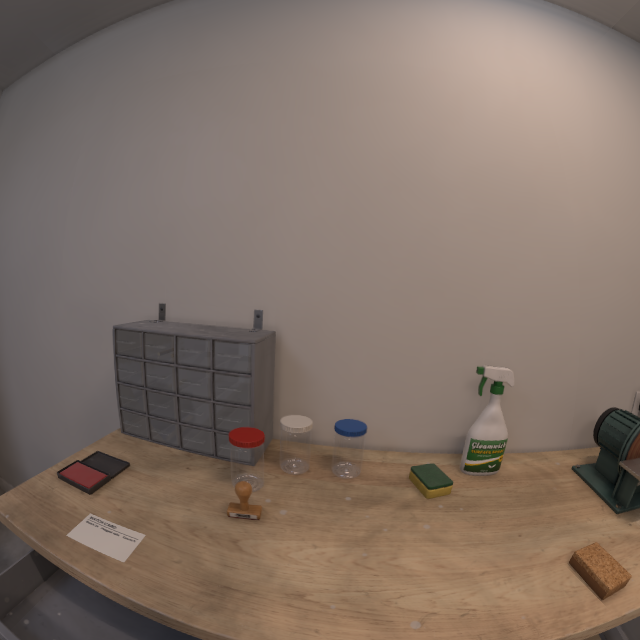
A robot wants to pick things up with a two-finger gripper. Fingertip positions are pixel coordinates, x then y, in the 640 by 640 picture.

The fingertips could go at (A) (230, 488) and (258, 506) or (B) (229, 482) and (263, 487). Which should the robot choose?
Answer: A

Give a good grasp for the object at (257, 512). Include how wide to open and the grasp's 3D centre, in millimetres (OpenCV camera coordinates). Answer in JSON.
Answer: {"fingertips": [[232, 492], [257, 501]], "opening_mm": 53, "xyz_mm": [-134, 314, 520]}

